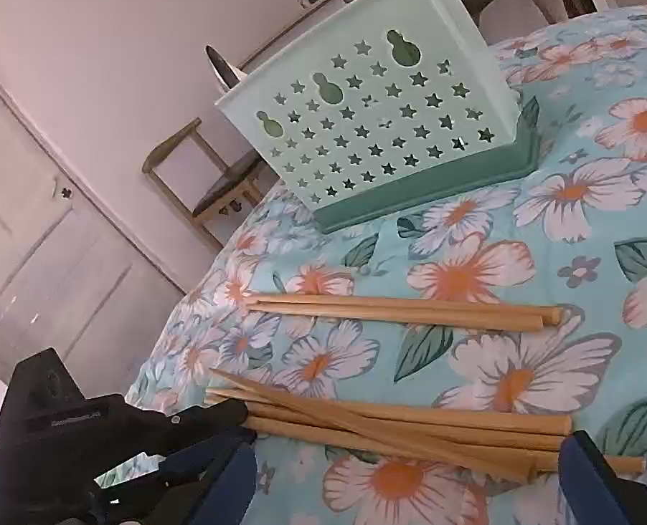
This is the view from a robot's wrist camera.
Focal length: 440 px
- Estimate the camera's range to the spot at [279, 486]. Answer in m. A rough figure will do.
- about 0.18m
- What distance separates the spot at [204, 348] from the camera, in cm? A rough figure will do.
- about 34cm
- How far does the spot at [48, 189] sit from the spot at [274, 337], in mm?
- about 1881mm
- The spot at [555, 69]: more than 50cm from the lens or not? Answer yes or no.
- no
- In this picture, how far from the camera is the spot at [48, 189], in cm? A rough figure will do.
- about 167cm
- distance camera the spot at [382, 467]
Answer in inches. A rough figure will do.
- about 6in
